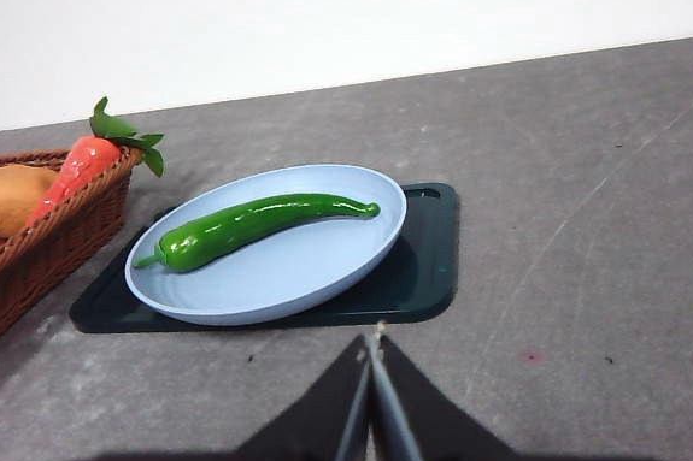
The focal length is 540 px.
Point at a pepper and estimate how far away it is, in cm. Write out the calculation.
Position in the image: (259, 228)
Endpoints: (133, 261), (348, 197)
Size in the image = sqrt((348 - 133)^2 + (261 - 197)^2) = 224 px
Actual size ≈ 16.0 cm
Depth = focal length * actual size / size in the image = 540 * 16.0 / 224 = 38.6 cm
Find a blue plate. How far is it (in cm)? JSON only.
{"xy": [277, 275], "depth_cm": 37.6}
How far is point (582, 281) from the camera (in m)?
0.324
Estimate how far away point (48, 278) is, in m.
0.411
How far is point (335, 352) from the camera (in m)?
0.312
